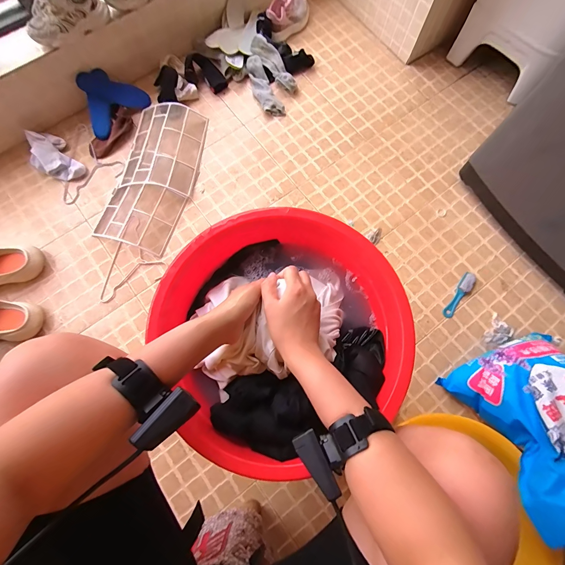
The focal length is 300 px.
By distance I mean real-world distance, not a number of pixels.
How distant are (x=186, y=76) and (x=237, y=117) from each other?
23.0 cm

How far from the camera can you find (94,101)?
1.000 meters

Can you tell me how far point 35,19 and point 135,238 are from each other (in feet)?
2.067

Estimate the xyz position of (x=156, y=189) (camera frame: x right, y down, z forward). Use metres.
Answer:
(-0.399, -0.292, 0.940)

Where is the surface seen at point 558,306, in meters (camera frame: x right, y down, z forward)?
(0.803, 0.071, 0.868)

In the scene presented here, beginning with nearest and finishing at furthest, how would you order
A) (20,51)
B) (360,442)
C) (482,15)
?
1. (360,442)
2. (20,51)
3. (482,15)

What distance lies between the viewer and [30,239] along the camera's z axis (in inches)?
36.00

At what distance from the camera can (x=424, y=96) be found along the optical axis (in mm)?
1073

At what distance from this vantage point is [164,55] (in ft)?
3.362

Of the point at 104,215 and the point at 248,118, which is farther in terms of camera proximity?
the point at 248,118

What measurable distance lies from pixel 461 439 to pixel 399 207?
2.547 ft

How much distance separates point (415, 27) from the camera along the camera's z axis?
99.7cm

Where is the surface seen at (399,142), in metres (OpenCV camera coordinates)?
(0.404, -0.484, 1.027)

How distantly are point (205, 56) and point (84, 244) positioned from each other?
765mm

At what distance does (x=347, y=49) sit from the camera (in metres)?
1.124

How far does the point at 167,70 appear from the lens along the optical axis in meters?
1.001

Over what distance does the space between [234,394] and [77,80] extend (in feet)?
3.606

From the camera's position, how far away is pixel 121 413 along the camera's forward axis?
317 millimetres

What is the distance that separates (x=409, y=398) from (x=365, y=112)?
95.2 centimetres

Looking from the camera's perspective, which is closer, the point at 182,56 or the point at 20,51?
the point at 20,51

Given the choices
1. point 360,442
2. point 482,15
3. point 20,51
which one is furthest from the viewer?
point 482,15

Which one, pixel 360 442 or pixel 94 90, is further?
pixel 94 90

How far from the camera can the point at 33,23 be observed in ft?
2.693
